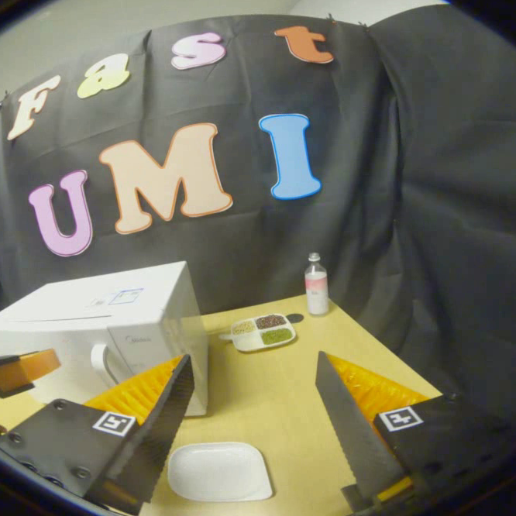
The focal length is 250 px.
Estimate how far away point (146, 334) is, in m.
0.276
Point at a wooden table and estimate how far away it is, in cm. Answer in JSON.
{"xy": [266, 388], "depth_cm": 41.1}
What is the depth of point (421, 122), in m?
0.529
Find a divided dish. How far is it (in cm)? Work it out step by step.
Pixel: (263, 332)
Endpoints: (230, 340), (293, 326)
Span in the image = √((293 - 230)² + (340 - 326)²) = 65 px
Actual span ≈ 16.4 cm
Depth = focal length · actual span / span in the image = 250 · 16.4 / 65 = 63.1 cm
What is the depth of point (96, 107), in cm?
54.4
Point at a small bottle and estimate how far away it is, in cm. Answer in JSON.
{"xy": [315, 284], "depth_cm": 60.8}
